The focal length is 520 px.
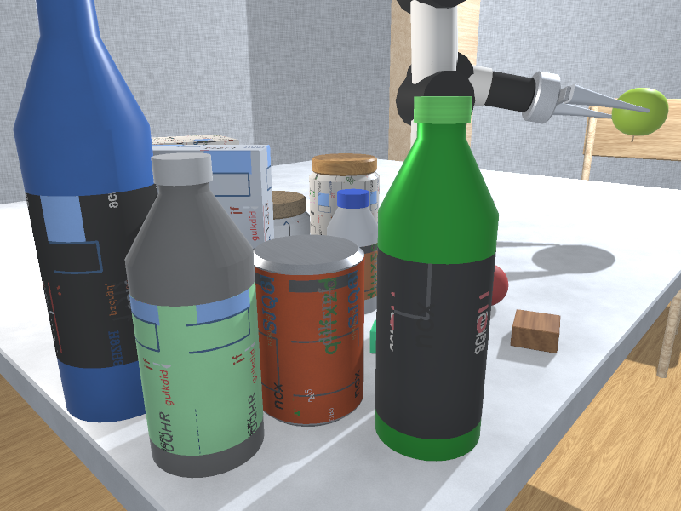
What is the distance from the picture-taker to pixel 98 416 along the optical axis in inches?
13.41

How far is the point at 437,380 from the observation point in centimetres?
28.8

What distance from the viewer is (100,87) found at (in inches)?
11.71

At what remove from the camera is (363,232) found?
0.479m

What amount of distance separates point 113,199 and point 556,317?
1.182ft

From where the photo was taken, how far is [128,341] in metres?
0.332

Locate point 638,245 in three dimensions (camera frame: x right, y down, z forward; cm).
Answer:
(40.7, -1.3, 71.5)

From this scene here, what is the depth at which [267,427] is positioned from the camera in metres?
0.335

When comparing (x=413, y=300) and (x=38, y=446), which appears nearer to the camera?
(x=413, y=300)

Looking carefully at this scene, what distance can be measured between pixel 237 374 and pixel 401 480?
10.8 centimetres

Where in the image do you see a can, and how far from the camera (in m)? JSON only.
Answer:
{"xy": [310, 328], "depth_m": 0.311}

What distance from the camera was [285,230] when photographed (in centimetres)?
49.9

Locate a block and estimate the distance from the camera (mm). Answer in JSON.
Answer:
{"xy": [535, 330], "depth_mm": 427}

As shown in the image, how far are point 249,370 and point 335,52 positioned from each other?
2751mm

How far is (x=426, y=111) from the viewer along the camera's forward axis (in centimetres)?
26.6

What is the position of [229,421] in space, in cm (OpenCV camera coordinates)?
(-6.1, 9.2, 28.9)

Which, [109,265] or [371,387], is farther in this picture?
[371,387]

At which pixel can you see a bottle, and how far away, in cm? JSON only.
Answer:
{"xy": [434, 289], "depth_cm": 27.2}

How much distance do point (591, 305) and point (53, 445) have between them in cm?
139.6

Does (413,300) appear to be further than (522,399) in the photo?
No
